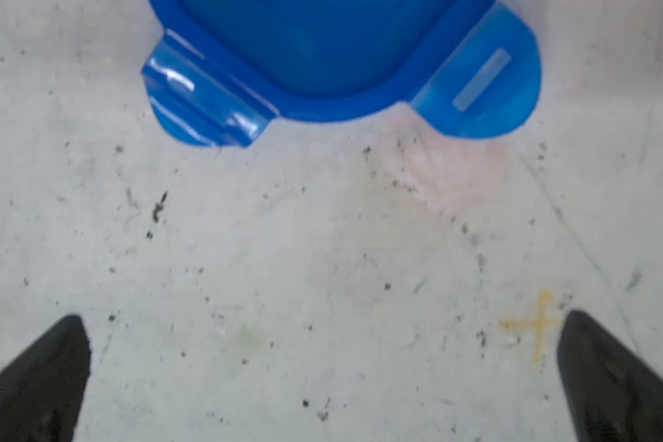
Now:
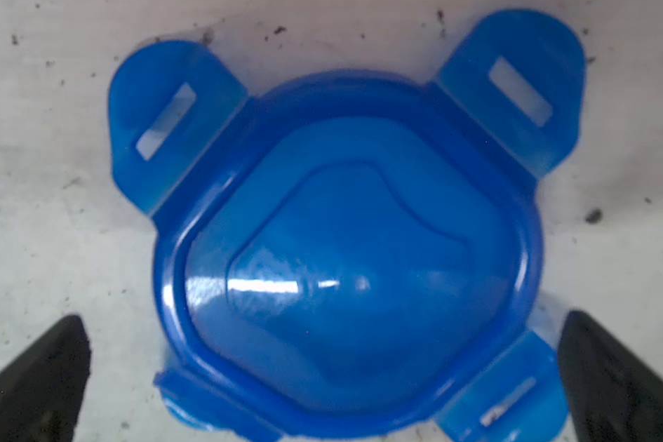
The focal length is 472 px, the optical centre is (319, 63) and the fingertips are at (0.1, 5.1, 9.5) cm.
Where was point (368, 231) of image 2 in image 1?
out of view
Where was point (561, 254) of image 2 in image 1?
out of view
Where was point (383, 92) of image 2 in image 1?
out of view
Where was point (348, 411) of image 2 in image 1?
[329, 92]
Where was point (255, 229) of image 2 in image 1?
out of view
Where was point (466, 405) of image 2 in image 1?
[444, 84]
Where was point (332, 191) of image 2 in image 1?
out of view
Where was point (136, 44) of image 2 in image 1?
out of view
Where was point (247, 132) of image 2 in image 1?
out of view
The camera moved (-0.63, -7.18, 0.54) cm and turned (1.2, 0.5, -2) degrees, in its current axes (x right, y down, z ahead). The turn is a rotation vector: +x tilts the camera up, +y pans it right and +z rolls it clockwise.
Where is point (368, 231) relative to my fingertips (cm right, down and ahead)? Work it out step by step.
In image 1: out of view, so can't triangulate
Estimated depth ~ 10.8 cm
Right of the camera ~ 1.1 cm
Down from the camera ~ 3.6 cm
Offset = (right, down, depth) - fingertips = (1.1, 3.6, 10.8) - (0.1, 5.1, 9.5) = (1.0, -1.5, 1.3) cm
If I closed now, would that point be between the fingertips? no
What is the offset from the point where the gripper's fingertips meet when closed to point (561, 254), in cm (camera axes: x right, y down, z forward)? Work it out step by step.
In image 1: out of view, so can't triangulate
Estimated depth ~ 11.8 cm
Right of the camera ~ 6.1 cm
Down from the camera ~ 4.4 cm
Offset = (right, down, depth) - fingertips = (6.1, 4.4, 11.8) - (0.1, 5.1, 9.5) = (6.0, -0.7, 2.3) cm
If I closed now, would that point be between the fingertips? no
